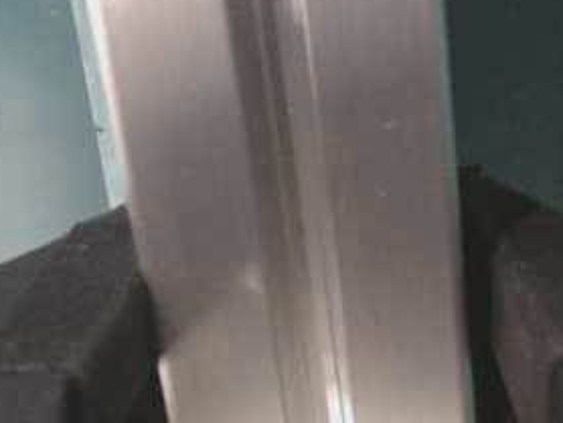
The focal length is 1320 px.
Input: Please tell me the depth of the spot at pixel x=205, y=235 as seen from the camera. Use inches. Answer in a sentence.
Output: The spot at pixel x=205, y=235 has a depth from the camera of 4.6 inches.
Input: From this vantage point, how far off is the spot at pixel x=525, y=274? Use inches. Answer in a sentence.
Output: The distance from the camera to the spot at pixel x=525, y=274 is 4.4 inches.
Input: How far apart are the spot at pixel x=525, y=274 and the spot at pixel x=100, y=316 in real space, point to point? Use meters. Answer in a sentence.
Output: A straight line from the spot at pixel x=525, y=274 to the spot at pixel x=100, y=316 would be 0.036 meters long.
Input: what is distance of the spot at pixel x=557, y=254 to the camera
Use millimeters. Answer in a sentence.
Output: Relative to the camera, the spot at pixel x=557, y=254 sits at a depth of 117 millimeters.
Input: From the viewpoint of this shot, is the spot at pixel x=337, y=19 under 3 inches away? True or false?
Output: False
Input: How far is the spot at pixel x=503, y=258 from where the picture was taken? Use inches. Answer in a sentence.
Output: The depth of the spot at pixel x=503, y=258 is 4.6 inches.
